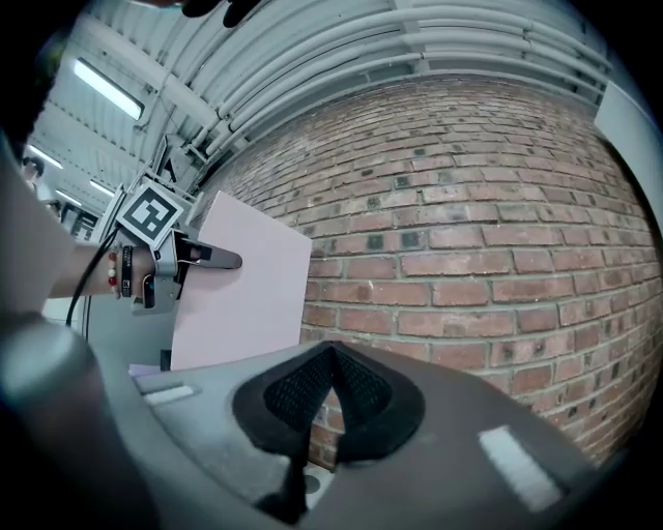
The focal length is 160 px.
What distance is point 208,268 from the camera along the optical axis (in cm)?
20.9

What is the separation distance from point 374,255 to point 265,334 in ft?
0.94

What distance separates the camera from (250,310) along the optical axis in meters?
0.26

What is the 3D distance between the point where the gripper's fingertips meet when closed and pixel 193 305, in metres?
0.22

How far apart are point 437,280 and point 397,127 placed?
0.58 m

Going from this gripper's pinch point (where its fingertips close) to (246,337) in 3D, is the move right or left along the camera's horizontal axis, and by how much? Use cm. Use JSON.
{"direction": "left", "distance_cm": 14.8}

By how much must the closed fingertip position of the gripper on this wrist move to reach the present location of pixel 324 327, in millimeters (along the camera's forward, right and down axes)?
(243, -11, 96)

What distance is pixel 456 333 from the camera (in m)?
0.23

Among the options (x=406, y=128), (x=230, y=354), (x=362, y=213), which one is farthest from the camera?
(x=406, y=128)

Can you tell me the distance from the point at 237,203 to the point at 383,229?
32.0 centimetres

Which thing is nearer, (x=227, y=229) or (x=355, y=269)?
(x=227, y=229)

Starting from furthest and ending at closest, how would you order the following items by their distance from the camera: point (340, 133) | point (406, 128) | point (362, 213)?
1. point (340, 133)
2. point (406, 128)
3. point (362, 213)

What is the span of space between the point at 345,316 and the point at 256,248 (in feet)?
0.77

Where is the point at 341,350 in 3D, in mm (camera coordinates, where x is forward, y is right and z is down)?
(93, 6, 56)

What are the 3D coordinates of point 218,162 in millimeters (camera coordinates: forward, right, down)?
(1568, -1498, -1336)

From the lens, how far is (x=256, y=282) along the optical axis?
27.3 centimetres

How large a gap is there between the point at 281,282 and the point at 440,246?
1.132ft

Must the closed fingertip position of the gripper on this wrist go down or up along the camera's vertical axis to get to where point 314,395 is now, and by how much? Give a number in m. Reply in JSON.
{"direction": "down", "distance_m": 0.031}

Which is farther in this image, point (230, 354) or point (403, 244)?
point (403, 244)

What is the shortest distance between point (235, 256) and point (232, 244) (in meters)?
0.03

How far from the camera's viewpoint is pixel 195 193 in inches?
71.01

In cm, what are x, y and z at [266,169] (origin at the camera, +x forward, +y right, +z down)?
(78.3, -37.8, -54.4)

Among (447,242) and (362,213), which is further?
(362,213)

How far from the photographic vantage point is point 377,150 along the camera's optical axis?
0.46 m

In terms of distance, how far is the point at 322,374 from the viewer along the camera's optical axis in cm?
9.1

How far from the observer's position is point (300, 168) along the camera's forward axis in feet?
2.02

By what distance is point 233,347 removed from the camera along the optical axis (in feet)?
0.74
